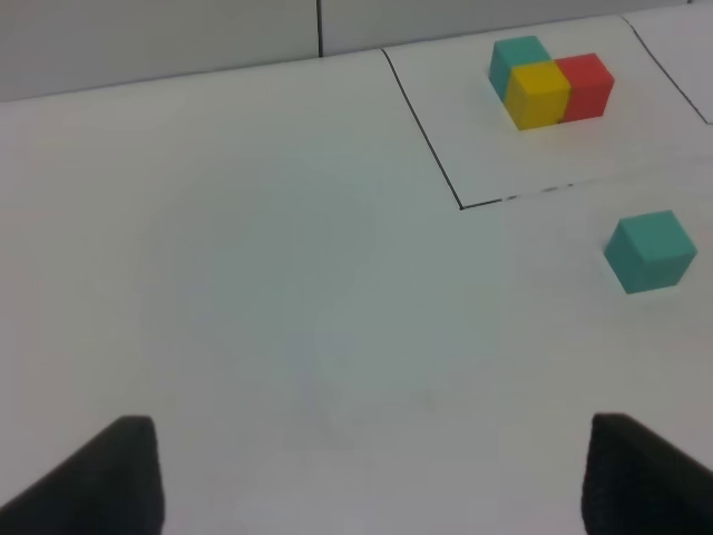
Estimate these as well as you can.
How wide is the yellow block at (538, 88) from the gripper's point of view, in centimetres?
roughly 5.6 centimetres
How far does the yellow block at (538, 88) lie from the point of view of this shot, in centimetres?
Estimated at 58.1 centimetres.
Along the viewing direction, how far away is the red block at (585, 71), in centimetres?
I'd estimate 59.3 centimetres.
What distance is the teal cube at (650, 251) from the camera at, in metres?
The teal cube at (650, 251) sits about 0.464 metres away.
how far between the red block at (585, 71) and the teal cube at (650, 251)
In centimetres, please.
About 20.6 centimetres.
